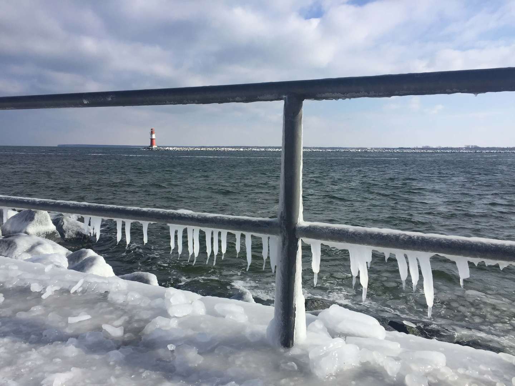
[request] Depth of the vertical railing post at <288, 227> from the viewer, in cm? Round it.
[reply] 150 cm
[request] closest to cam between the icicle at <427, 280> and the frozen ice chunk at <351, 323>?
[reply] The icicle
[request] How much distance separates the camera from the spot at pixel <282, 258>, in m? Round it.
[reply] 1.52 m
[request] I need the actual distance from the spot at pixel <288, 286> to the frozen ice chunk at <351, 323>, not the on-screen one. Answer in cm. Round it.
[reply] 42 cm
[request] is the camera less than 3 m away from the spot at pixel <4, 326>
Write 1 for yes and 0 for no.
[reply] 1
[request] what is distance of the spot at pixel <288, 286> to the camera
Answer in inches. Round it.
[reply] 60 in
